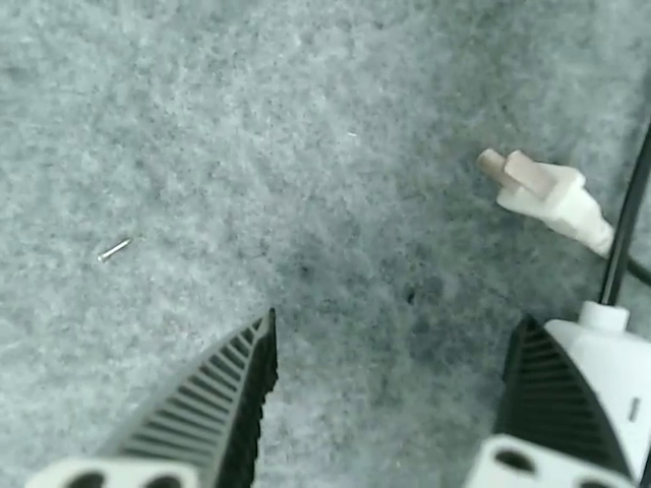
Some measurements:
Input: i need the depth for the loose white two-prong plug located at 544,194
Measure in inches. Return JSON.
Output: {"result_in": 4.7}
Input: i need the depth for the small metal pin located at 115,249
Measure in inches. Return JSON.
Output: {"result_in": 5.1}
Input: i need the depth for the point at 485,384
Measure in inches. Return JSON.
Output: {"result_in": 5.6}
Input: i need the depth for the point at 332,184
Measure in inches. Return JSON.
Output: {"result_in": 5.2}
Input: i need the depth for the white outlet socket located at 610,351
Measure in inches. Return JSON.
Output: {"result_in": 4.9}
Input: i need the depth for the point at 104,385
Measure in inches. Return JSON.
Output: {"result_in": 5.2}
